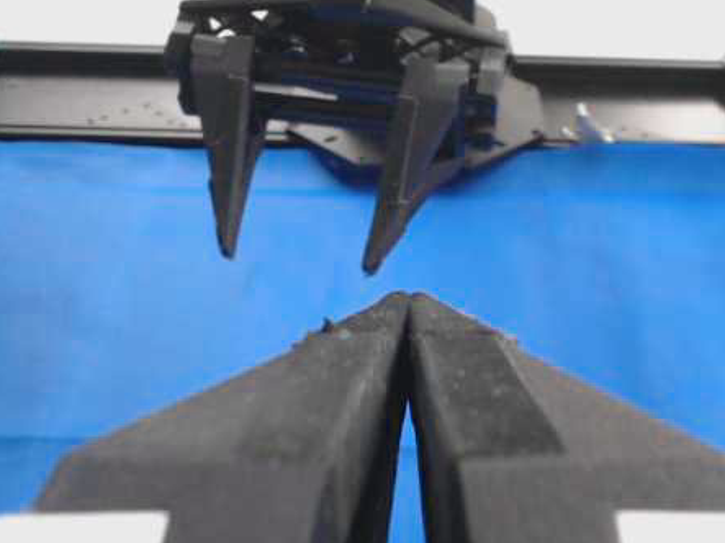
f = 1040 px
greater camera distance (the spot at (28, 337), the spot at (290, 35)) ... The spot at (28, 337)
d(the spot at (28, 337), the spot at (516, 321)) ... 27.7 cm
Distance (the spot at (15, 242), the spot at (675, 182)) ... 45.3 cm
